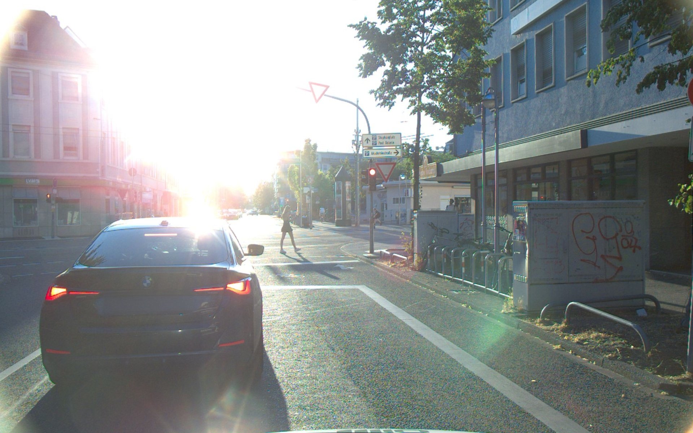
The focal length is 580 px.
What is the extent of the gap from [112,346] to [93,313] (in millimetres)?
286

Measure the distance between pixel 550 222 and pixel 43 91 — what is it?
3875cm

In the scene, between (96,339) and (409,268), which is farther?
(409,268)

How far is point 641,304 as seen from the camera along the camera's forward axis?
914 centimetres

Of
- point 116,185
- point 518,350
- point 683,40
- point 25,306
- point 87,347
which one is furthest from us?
point 116,185

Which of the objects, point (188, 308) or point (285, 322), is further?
point (285, 322)

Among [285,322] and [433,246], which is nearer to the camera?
[285,322]

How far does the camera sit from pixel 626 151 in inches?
563

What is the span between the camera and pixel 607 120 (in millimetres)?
15017

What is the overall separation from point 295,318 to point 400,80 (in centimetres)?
887

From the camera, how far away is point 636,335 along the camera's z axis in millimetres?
6761

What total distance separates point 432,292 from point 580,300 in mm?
3885

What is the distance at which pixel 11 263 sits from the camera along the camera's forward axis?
65.8 ft

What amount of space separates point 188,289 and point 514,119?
693 inches

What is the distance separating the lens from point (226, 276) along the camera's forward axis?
466cm

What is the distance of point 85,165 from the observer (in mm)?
40138

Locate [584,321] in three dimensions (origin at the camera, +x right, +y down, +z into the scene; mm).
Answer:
(3122, 1396, 7844)

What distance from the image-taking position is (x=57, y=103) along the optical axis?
3920 cm

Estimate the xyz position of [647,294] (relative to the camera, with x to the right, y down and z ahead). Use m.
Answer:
(5.21, 1.37, 10.29)

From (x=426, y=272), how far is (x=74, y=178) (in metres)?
33.0

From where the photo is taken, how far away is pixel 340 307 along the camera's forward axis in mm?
9556

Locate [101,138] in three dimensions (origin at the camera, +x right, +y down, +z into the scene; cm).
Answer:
(-1772, -506, 4122)

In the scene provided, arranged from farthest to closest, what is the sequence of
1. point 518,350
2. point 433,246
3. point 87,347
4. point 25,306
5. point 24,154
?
point 24,154 > point 433,246 > point 25,306 > point 518,350 > point 87,347
